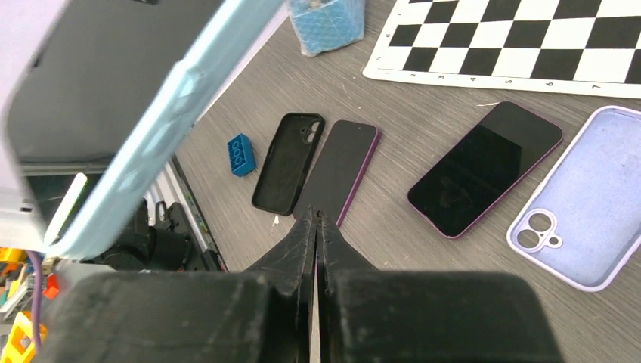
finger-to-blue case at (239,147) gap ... 39.1 centimetres
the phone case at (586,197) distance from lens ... 27.2 centimetres
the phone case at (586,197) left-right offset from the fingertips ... right 22.5 centimetres
